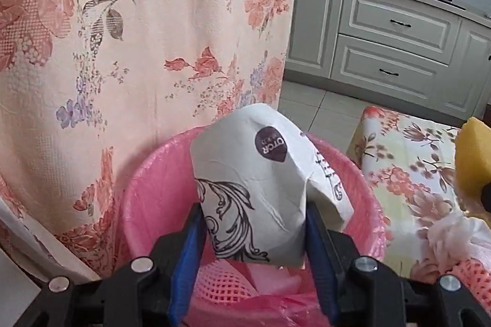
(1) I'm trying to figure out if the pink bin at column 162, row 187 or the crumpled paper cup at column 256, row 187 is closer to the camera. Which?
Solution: the crumpled paper cup
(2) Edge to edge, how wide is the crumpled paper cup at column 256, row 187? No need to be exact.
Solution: about 2 inches
